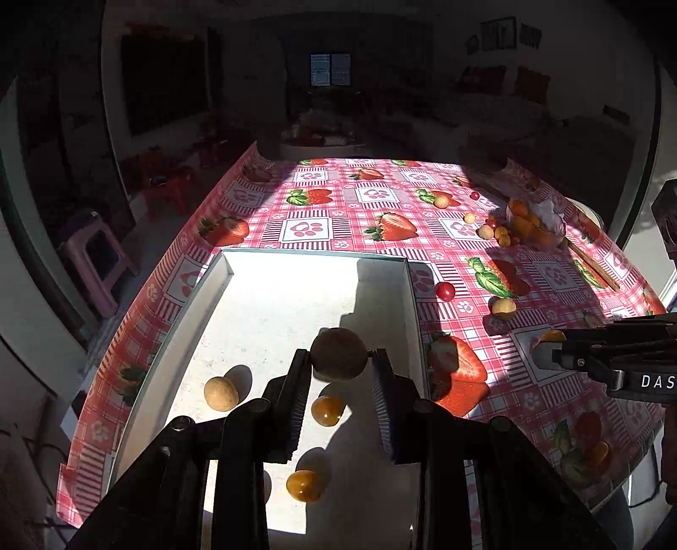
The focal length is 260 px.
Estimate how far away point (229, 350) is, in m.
0.21
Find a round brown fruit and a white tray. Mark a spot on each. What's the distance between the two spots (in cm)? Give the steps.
Round brown fruit: at (339, 354), depth ≈ 11.0 cm
White tray: at (270, 305), depth ≈ 25.6 cm
Gap in the image plane ≈ 7.1 cm
Depth gap = 25.6 − 11.0 = 14.6 cm
Total distance = √(gap in the image plane² + depth gap²) = √(7.1² + 14.6²) = 16.2 cm
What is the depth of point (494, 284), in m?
0.29
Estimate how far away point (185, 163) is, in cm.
218.0
